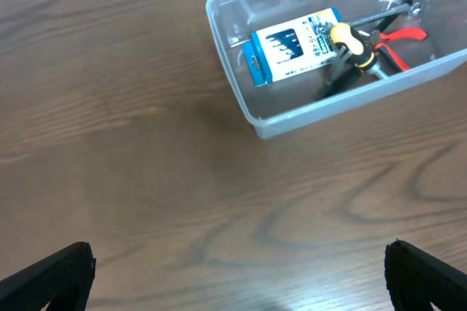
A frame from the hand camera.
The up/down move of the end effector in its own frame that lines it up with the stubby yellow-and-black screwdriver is 5 cm up.
